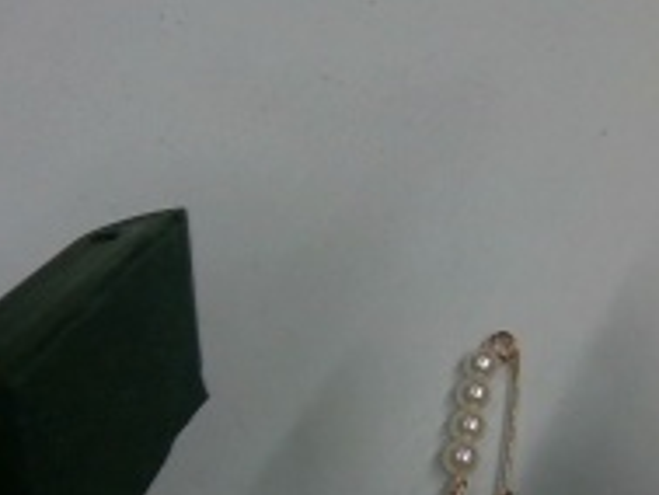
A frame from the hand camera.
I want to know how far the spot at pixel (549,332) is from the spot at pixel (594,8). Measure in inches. around 3.7 inches
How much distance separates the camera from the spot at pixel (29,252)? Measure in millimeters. around 150 millimeters
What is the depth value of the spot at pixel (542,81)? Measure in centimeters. around 17.4 centimeters
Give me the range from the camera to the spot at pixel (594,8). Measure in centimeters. around 18.7 centimeters
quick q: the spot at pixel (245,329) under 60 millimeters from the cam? nope
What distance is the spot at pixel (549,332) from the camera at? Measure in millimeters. around 141 millimeters
